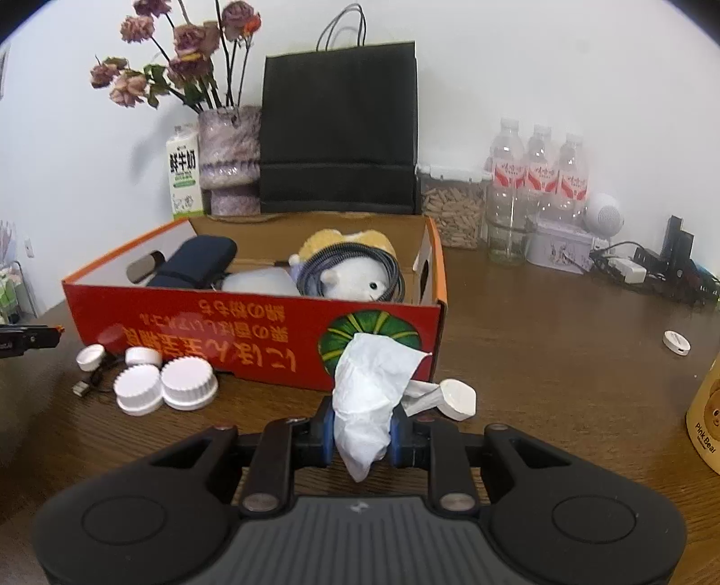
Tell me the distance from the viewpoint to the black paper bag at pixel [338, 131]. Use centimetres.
Looking through the camera, the black paper bag at pixel [338, 131] is about 44.7 cm away.

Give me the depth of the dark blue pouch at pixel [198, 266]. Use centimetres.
The range from the camera to the dark blue pouch at pixel [198, 266] is 28.2 cm.

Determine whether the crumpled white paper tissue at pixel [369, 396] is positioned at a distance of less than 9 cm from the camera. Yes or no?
no

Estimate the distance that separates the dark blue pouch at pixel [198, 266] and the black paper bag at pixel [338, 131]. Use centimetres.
The direct distance between the dark blue pouch at pixel [198, 266] and the black paper bag at pixel [338, 131] works out to 31.3 cm.

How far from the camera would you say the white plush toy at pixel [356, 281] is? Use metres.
The white plush toy at pixel [356, 281] is at a depth of 0.279 m.

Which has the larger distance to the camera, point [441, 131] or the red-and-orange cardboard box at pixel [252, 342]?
Between point [441, 131] and the red-and-orange cardboard box at pixel [252, 342], the object deeper in the scene is point [441, 131].

